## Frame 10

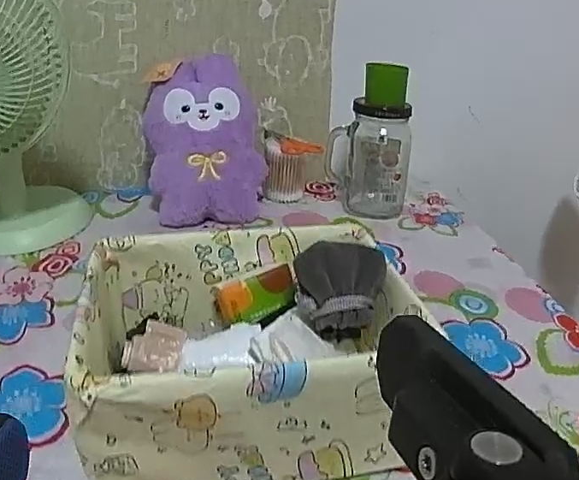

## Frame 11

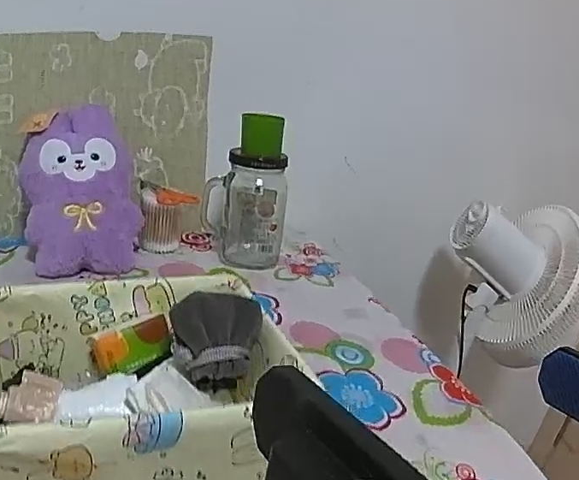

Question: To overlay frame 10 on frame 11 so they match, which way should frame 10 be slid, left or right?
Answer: left

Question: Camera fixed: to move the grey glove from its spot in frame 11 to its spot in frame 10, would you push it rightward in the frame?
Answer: yes

